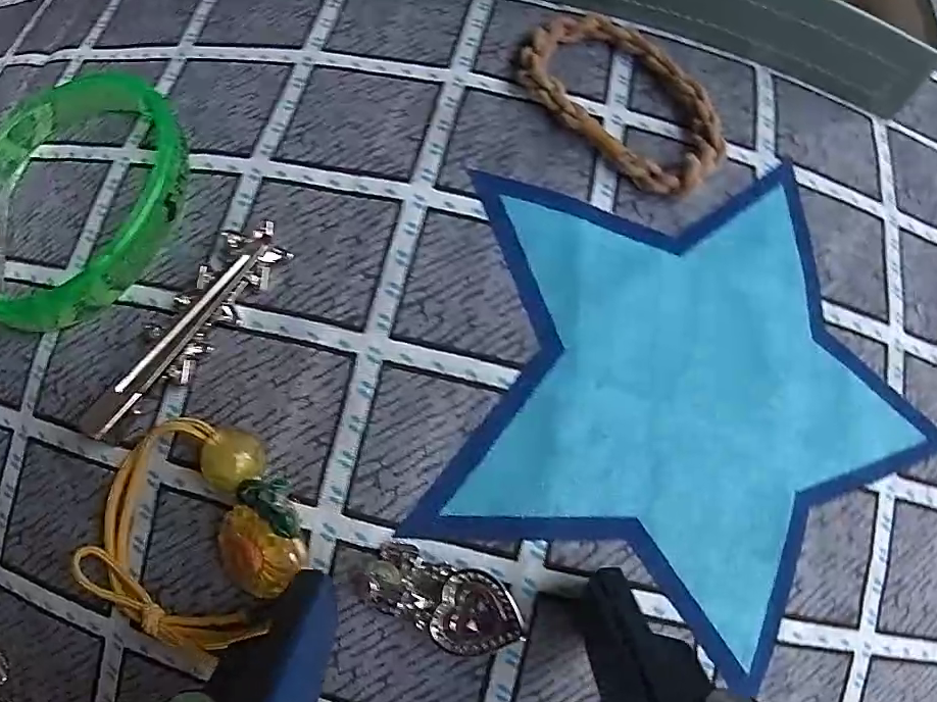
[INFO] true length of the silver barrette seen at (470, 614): 3 centimeters.
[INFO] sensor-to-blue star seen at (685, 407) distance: 13 centimeters.
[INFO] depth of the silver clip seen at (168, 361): 13 centimeters.
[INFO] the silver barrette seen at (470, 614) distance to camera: 12 centimeters.
